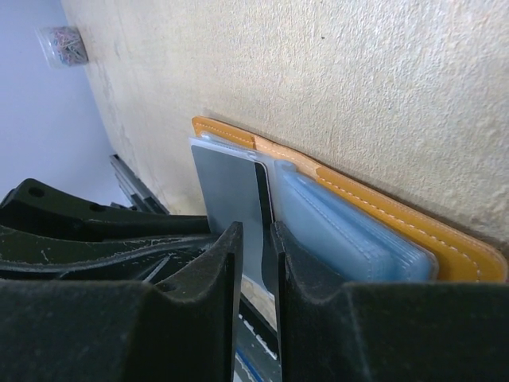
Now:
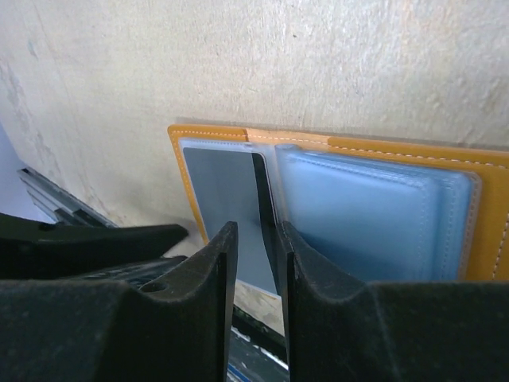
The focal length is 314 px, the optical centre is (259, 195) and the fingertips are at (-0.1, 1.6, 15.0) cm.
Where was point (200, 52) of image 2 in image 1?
[236, 54]
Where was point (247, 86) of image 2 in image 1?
[277, 93]
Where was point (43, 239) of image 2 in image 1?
[93, 219]
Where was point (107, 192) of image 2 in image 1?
[166, 184]
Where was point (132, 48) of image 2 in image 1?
[183, 49]
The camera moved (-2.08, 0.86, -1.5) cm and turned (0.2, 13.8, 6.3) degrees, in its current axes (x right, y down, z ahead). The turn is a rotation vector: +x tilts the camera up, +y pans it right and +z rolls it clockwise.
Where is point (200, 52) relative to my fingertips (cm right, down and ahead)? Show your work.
Same point in image 1: (236, 54)
Lens distortion: small
Without the rotation = (236, 54) rotated by (-0.2, -13.8, -6.3) degrees = (141, 55)
Shift in x = 141 - 200 = -59 px
Pixels from centre = 141 - 259 = -118 px
Depth = (focal length * move right - pixels from centre * move ahead) / shift = (314 * (-2.08) - (-118) * (-1.5)) / (-59) = (-653.12 - 177) / (-59) = -830.12 / (-59) = 14.1 cm
Right of the camera = (x - centre x) * depth / focal length = (200 - 259) * 14.1 / 314 = -2.6 cm
Down from the camera = (y - centre y) * depth / focal length = (52 - 195) * 14.1 / 314 = -6.4 cm
From the fingertips = (right, down, depth) - fingertips = (-2.6, -6.4, 14.1) - (-0.1, 1.6, 15.0) = (-2.5, -8.0, -0.9) cm
Between the fingers? no
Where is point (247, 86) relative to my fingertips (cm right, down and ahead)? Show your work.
Same point in image 1: (277, 93)
Lens distortion: small
Without the rotation = (277, 93) rotated by (-0.2, -13.8, -6.3) degrees = (189, 95)
Shift in x = 189 - 247 = -58 px
Pixels from centre = 189 - 259 = -70 px
Depth = (focal length * move right - pixels from centre * move ahead) / shift = (314 * (-2.08) - (-70) * (-1.5)) / (-58) = (-653.12 - 105) / (-58) = -758.12 / (-58) = 13.1 cm
Right of the camera = (x - centre x) * depth / focal length = (247 - 259) * 13.1 / 314 = -0.5 cm
Down from the camera = (y - centre y) * depth / focal length = (86 - 195) * 13.1 / 314 = -4.5 cm
From the fingertips = (right, down, depth) - fingertips = (-0.5, -4.5, 13.1) - (-0.1, 1.6, 15.0) = (-0.4, -6.1, -1.9) cm
Between the fingers? no
